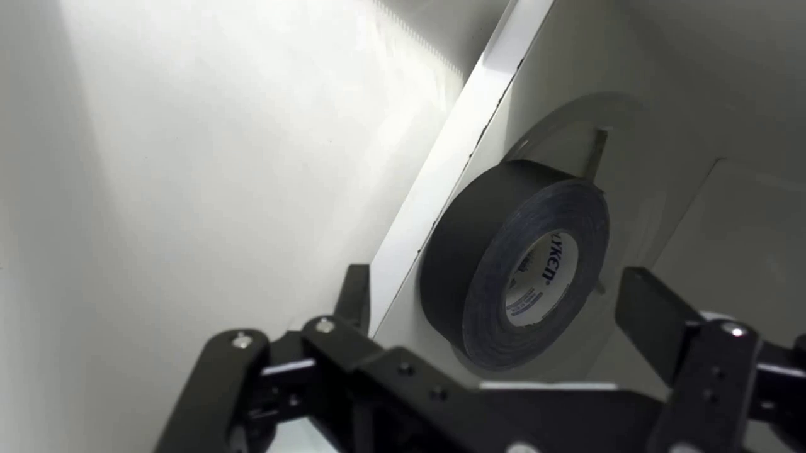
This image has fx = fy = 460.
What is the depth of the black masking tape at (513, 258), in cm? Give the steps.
Physical size ≈ 13.8 cm
Edge pixels: (456, 347), (568, 175)
Size in the image = √((568 − 456)² + (347 − 175)²) = 205 px
Depth = focal length × physical size ÷ size in the image = 460 × 13.8 ÷ 205 = 31.0 cm
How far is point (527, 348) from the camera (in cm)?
35.8
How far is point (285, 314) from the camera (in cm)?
34.6
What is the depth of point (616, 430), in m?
0.084
